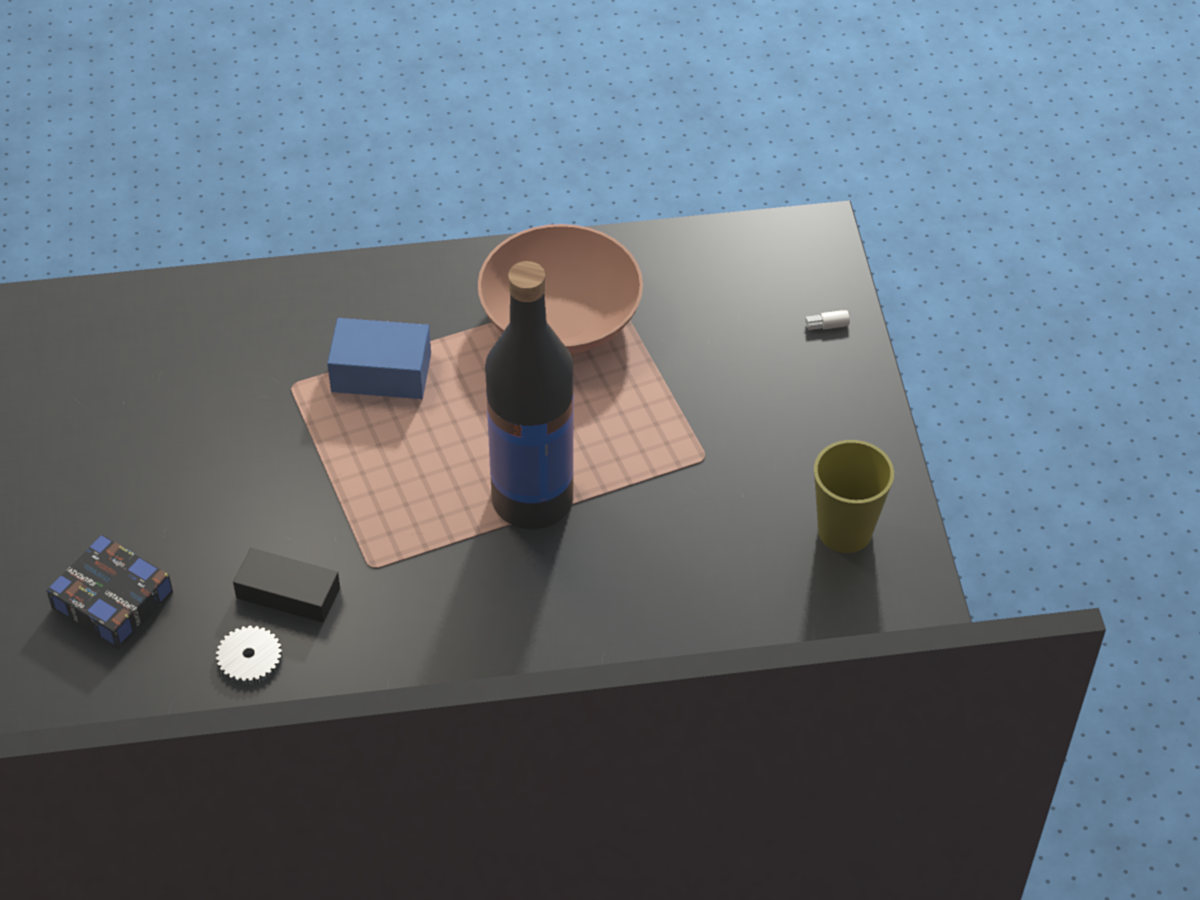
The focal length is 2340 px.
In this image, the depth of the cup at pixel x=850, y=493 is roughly 213 centimeters.
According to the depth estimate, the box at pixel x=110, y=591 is 206 centimeters from the camera.
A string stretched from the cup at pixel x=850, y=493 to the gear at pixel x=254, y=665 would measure 56 centimeters.
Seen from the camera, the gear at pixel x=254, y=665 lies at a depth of 203 centimeters.
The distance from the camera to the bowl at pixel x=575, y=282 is 232 centimeters.
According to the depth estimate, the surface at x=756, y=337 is 228 centimeters from the camera.
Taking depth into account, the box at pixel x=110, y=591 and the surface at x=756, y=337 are 67 centimeters apart.
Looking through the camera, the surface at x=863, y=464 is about 211 centimeters away.
